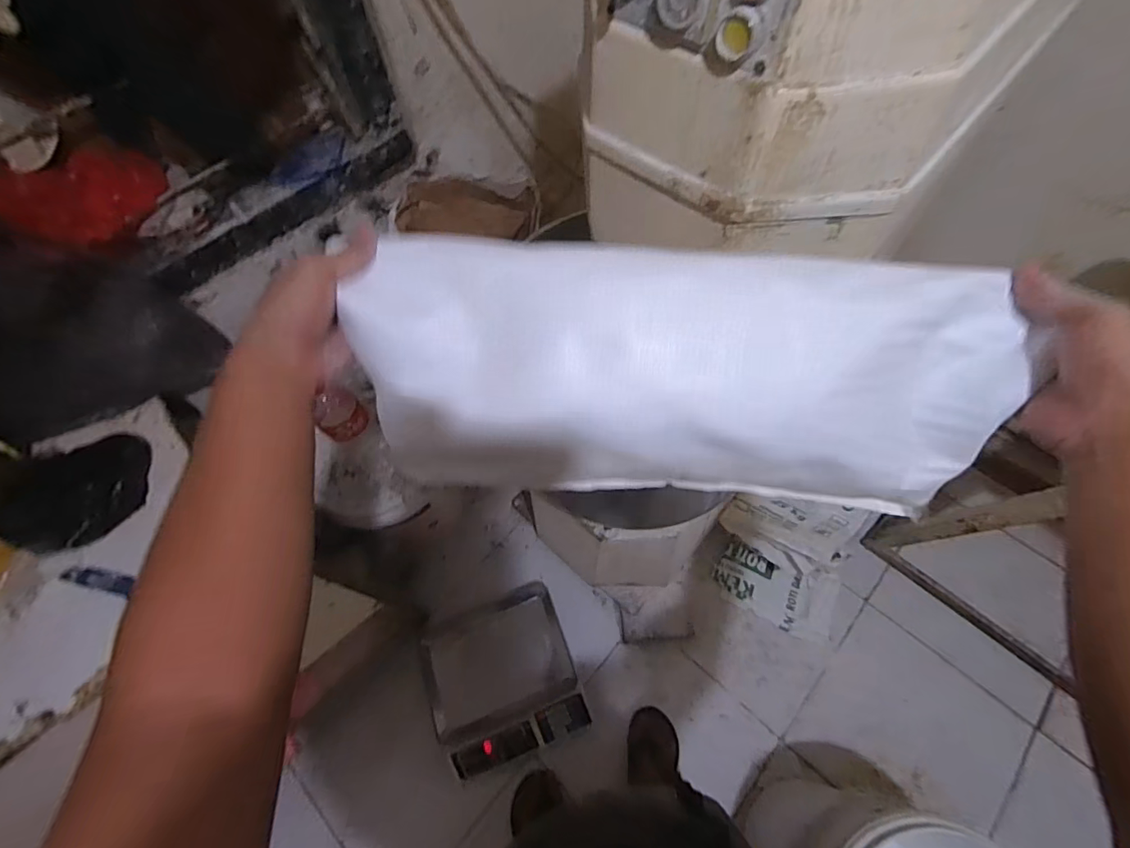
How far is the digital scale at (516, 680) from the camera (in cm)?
114.6
